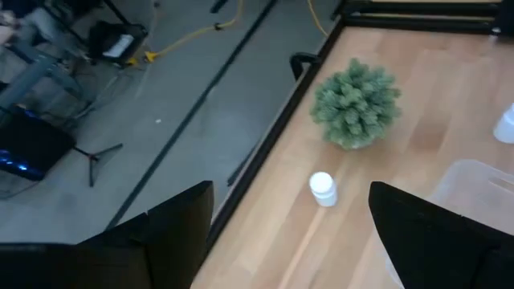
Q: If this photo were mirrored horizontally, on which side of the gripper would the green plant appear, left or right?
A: left
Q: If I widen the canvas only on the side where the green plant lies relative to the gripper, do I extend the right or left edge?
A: right
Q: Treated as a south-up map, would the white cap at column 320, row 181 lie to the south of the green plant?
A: no
